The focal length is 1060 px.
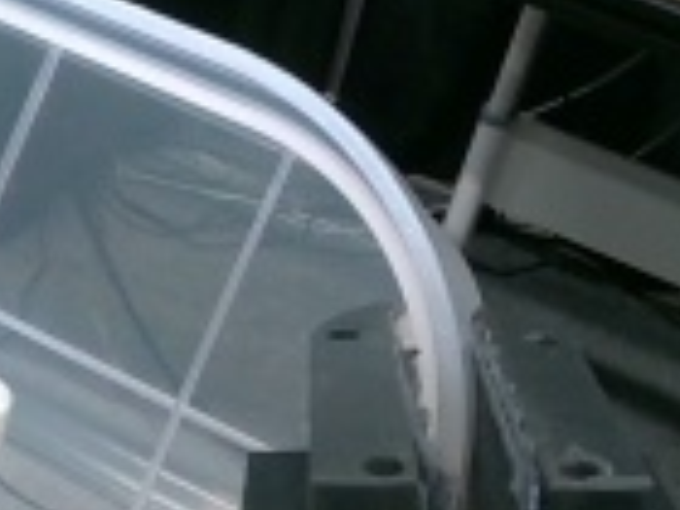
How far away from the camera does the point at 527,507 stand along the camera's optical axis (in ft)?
0.259

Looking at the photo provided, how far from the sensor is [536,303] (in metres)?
1.809

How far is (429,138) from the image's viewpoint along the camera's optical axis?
6.484 feet

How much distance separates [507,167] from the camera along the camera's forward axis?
150.9cm

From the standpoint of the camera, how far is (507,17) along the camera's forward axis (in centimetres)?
182.3

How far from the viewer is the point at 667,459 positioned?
1.545 metres

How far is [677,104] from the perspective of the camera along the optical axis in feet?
5.389

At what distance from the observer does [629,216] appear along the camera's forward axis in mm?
1475

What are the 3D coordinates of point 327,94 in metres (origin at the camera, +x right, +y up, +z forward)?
(-0.022, 0.299, 2.014)

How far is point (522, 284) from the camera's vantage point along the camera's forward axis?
184.6 cm
